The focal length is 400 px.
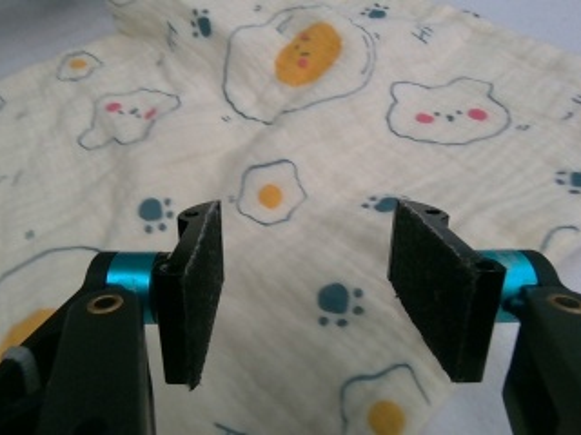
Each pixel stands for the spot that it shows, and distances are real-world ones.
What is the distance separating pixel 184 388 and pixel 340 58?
18.5 cm

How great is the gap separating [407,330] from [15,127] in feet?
0.723

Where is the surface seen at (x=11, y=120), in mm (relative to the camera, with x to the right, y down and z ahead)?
(-156, -54, 210)

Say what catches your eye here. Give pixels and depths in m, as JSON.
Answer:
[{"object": "cloth", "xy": [318, 136], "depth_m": 0.186}]

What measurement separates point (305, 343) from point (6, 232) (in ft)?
0.447

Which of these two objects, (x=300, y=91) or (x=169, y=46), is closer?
(x=300, y=91)

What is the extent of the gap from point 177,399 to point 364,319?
64mm

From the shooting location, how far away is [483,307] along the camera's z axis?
0.072 m

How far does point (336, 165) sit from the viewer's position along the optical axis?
0.571ft

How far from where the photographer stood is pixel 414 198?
0.528 feet

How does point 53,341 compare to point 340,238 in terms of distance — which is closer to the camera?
point 53,341

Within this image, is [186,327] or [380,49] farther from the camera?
[380,49]

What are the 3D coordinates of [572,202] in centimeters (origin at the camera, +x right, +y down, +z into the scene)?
(10.7, -0.6, 15.6)

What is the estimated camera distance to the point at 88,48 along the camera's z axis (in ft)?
0.825

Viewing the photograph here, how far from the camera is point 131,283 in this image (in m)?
0.074

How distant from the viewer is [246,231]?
0.156 meters

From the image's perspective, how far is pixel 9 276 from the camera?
0.488 feet

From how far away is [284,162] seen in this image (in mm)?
177
